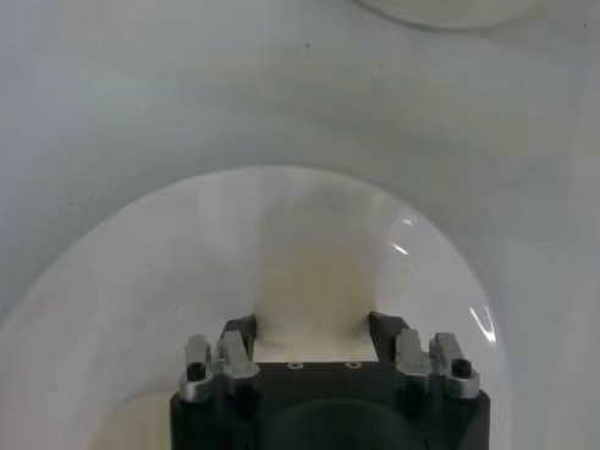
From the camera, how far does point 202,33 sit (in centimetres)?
23.1

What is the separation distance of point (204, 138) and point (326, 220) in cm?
8.5

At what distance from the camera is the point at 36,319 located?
0.19 meters

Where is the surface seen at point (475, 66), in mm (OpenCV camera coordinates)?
(123, -110, 283)

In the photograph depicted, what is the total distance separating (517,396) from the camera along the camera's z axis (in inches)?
11.71

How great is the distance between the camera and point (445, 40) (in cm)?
27.5

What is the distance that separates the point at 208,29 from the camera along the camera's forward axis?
232mm

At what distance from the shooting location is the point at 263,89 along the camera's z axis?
241 millimetres

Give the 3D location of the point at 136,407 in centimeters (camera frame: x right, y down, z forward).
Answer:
(-9.1, 10.1, 21.9)

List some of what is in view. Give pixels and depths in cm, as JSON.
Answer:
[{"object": "baozi", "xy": [310, 274], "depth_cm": 24.2}]

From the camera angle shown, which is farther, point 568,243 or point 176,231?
point 568,243

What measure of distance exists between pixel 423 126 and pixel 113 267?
0.689 feet

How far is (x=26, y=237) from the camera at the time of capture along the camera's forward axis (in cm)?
20.7

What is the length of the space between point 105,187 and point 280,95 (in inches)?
4.45

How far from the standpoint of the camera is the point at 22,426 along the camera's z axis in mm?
195

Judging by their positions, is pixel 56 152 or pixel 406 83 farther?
pixel 406 83

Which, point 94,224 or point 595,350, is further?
point 595,350

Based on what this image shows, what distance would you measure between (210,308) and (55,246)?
89 millimetres
